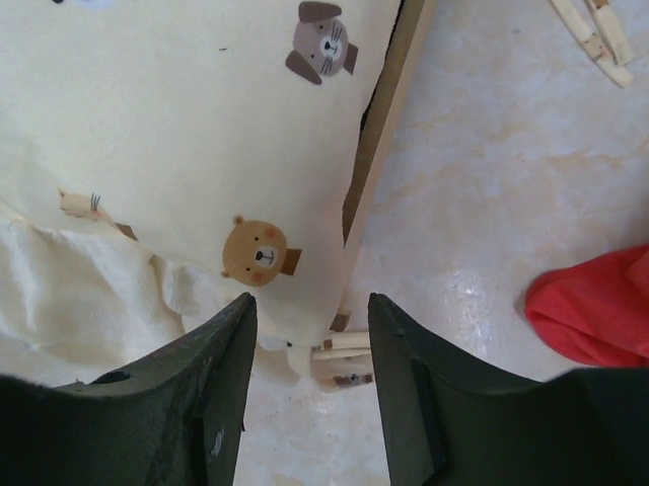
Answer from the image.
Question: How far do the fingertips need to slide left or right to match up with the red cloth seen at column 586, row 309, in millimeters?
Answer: Should be 169 millimeters to the right.

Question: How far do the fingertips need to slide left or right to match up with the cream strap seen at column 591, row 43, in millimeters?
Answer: Should be 199 millimeters to the right.

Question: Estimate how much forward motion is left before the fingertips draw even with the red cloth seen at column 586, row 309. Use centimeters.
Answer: Approximately 5 centimeters.

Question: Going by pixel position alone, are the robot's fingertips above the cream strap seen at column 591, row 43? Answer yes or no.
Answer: No.

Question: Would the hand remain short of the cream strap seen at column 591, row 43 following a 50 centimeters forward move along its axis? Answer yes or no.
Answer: no

